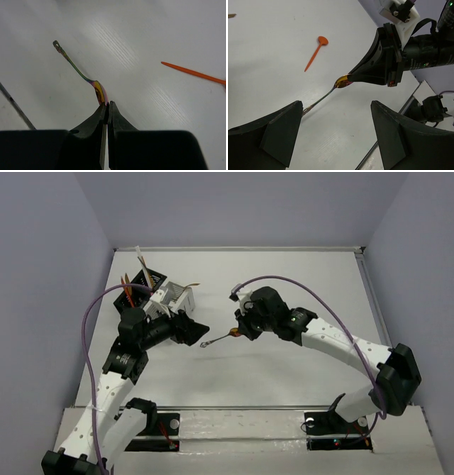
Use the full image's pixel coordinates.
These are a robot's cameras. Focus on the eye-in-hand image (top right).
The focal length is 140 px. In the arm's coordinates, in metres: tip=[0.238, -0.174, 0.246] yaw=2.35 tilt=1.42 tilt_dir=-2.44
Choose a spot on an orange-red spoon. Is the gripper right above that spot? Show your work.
Orange-red spoon: at (316, 52)
Spot straight below the gripper: (293, 136)
Error right in the picture ≈ 0.028 m
Error up in the picture ≈ 0.273 m
Picture right, in the arm's axes = (cos(yaw), sin(yaw)) = (cos(2.35), sin(2.35)) = (-0.703, 0.711)
Picture up, in the arm's axes = (-sin(yaw), cos(yaw)) = (-0.711, -0.703)
Move = error right × picture right + error up × picture up = 0.028 × (-0.703, 0.711) + 0.273 × (-0.711, -0.703) = (-0.214, -0.172) m
Goal = tip + move = (0.238, -0.174) + (-0.214, -0.172) = (0.024, -0.346) m
Length of the move = √((-0.214)² + (-0.172)²) = 0.275 m
Lined up (within 0.02 m)? 0.275 ≥ 0.02, so no
